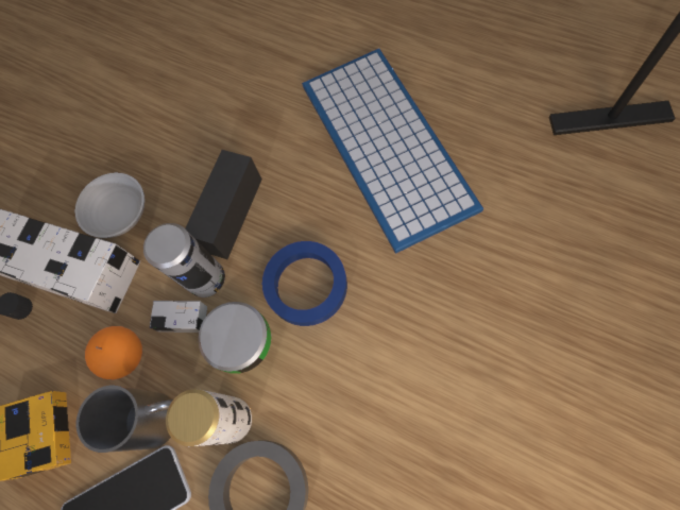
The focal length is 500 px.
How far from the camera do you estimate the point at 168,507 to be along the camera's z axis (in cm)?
57.2

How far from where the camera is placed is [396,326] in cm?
62.6

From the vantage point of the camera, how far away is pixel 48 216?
2.375 feet

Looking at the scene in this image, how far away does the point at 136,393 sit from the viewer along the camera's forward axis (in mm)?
536

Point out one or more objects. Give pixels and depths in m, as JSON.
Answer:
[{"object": "keyboard", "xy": [391, 151], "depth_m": 0.690}, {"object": "cap", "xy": [15, 306], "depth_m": 0.651}, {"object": "box", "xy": [177, 316], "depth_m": 0.626}]

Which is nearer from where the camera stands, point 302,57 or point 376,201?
point 376,201

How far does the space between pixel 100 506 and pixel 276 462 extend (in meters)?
0.215

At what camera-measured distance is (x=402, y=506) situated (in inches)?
22.01

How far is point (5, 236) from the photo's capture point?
2.100ft

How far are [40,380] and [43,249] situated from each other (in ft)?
0.559

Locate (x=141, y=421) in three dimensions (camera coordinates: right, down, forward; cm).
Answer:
(-20.7, 17.4, 52.1)

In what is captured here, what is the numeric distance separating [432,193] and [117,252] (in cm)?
41.3

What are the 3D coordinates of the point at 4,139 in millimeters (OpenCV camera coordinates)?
(-521, -179, 776)

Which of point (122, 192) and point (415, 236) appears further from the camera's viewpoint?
point (122, 192)

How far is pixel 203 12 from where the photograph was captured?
2.714 feet

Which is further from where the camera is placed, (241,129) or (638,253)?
(241,129)

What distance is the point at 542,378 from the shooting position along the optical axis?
0.591 m

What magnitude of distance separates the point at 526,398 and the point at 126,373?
0.478 metres
